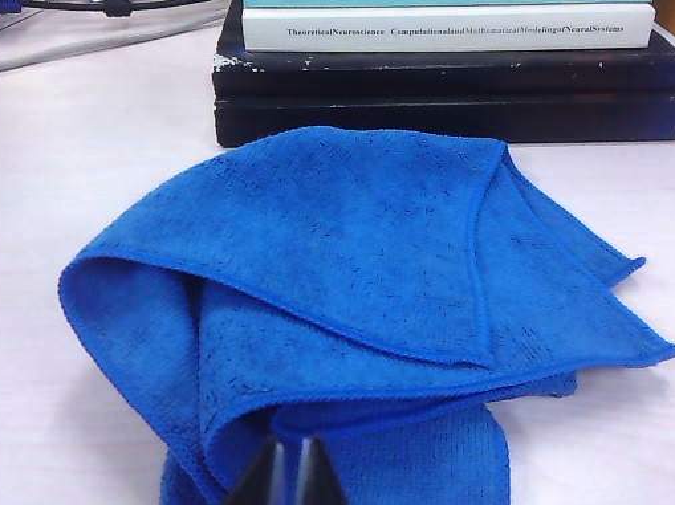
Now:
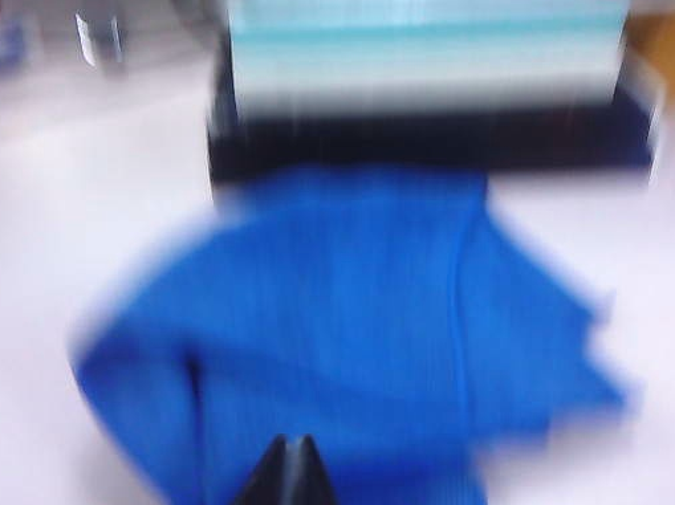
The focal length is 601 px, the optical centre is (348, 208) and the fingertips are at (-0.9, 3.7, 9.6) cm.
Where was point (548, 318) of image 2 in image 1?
[575, 273]
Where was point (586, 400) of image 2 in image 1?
[620, 354]
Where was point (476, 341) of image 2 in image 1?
[497, 290]
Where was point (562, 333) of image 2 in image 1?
[591, 288]
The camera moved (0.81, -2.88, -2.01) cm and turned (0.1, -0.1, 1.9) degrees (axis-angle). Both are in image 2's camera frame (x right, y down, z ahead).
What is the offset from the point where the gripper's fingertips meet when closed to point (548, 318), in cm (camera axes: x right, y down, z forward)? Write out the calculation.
Match in image 1: (575, 273)
Lens distortion: small
With the camera's turn undone = (575, 273) rotated by (-0.1, 0.1, -1.9) degrees = (578, 267)
Shift in y = 267 - 318 = -51 px
Pixels from centre = 267 - 208 = 59 px
Depth = (focal length * move down - pixels from centre * move ahead) / shift = (601 * (-2.88) - 59 * (-2.01)) / (-51) = (-1730.88 - (-118.59)) / (-51) = -1612.29 / (-51) = 31.6 cm
Right of the camera = (x - centre x) * depth / focal length = (548 - 348) * 31.6 / 601 = 10.5 cm
Down from the camera = (y - centre y) * depth / focal length = (318 - 208) * 31.6 / 601 = 5.8 cm
From the fingertips = (right, down, depth) - fingertips = (10.5, 5.8, 31.6) - (-0.9, 3.7, 9.6) = (11.4, 2.1, 22.0) cm
Between the fingers? no
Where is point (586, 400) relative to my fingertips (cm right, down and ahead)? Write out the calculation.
Match in image 1: (620, 354)
Lens distortion: small
With the camera's turn undone = (620, 354) rotated by (-0.1, 0.1, -1.9) degrees = (626, 346)
Shift in y = 346 - 400 = -54 px
Pixels from centre = 346 - 208 = 138 px
Depth = (focal length * move down - pixels from centre * move ahead) / shift = (601 * (-2.88) - 138 * (-2.01)) / (-54) = (-1730.88 - (-277.38)) / (-54) = -1453.5 / (-54) = 26.9 cm
Right of the camera = (x - centre x) * depth / focal length = (586 - 348) * 26.9 / 601 = 10.7 cm
Down from the camera = (y - centre y) * depth / focal length = (400 - 208) * 26.9 / 601 = 8.6 cm
From the fingertips = (right, down, depth) - fingertips = (10.7, 8.6, 26.9) - (-0.9, 3.7, 9.6) = (11.6, 4.9, 17.3) cm
Between the fingers? no
